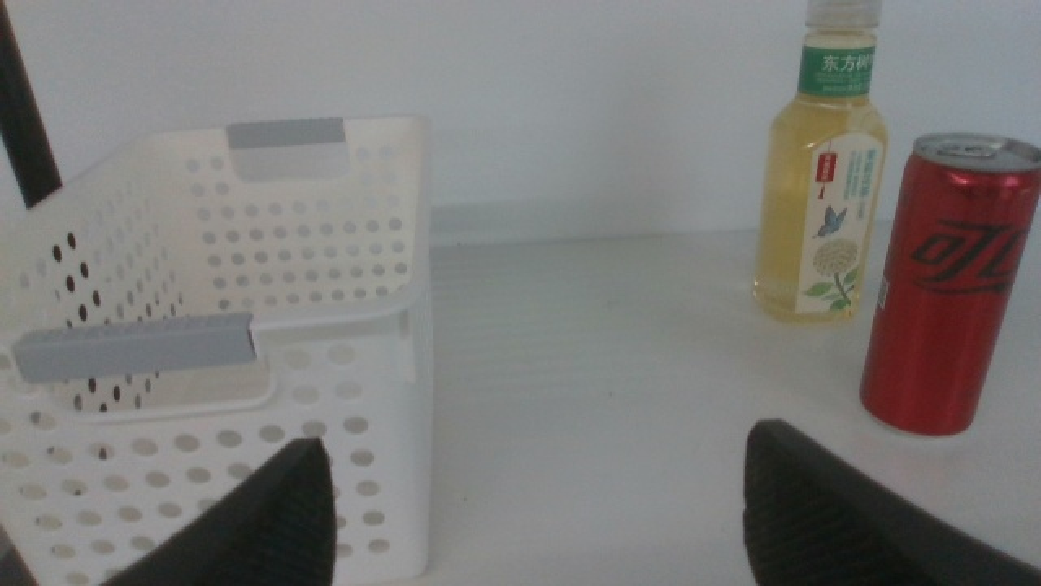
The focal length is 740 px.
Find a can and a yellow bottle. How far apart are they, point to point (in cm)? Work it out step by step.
Can: pixel (947, 280), depth: about 33.5 cm
Yellow bottle: pixel (830, 179), depth: about 44.0 cm
Difference across the image: about 6.2 cm
Depth difference = 44.0 - 33.5 = 10.5 cm
Distance = sqrt(difference across the image^2 + depth difference^2) = sqrt(6.2^2 + 10.5^2) = 12.2 cm
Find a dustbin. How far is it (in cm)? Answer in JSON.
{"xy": [326, 279], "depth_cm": 49.2}
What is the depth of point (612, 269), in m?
0.585
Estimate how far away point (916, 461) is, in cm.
36.9
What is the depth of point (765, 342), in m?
0.477
